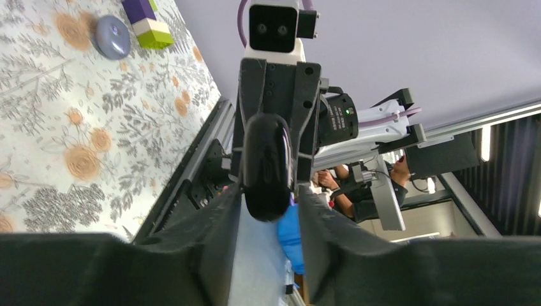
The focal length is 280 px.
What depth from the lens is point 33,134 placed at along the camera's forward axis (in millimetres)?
264

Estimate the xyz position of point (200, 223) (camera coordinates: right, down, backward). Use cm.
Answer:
(-2.3, 2.2, -8.9)

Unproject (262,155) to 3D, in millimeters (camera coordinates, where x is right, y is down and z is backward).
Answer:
(-4, 0, -119)

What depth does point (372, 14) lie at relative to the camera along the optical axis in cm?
66.3

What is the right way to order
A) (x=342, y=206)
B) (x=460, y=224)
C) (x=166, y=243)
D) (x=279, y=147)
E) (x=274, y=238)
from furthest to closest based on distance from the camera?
(x=460, y=224)
(x=342, y=206)
(x=274, y=238)
(x=279, y=147)
(x=166, y=243)

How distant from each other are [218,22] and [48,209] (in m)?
0.589

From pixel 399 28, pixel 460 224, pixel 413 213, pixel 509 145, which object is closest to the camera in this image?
pixel 399 28

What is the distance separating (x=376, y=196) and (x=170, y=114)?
937 millimetres

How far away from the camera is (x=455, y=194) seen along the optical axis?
4.336 meters

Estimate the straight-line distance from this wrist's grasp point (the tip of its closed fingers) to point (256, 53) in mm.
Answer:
150

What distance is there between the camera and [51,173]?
0.886 ft

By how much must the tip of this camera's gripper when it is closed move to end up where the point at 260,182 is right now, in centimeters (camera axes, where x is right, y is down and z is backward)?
(-0.3, -0.7, 2.9)

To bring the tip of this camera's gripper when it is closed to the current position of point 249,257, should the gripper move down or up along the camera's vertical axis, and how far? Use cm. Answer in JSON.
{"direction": "down", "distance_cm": 21.9}

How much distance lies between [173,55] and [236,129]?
426mm

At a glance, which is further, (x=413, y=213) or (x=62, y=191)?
(x=413, y=213)

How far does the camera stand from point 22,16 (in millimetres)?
288

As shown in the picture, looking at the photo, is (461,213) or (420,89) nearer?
(420,89)

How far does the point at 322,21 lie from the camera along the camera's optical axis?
0.678 m

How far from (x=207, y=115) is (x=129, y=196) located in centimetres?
33.0

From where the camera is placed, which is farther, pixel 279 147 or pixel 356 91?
pixel 356 91

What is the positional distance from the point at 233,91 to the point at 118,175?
0.497 metres

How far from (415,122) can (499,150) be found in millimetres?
3497

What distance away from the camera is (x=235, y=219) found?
0.449ft

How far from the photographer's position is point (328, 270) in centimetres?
7.5

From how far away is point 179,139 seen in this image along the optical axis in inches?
19.86

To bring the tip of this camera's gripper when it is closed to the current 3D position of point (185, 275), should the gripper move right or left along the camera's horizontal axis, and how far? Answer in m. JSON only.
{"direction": "left", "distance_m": 0.017}

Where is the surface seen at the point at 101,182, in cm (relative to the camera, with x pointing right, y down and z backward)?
(-20.1, 3.1, -32.1)
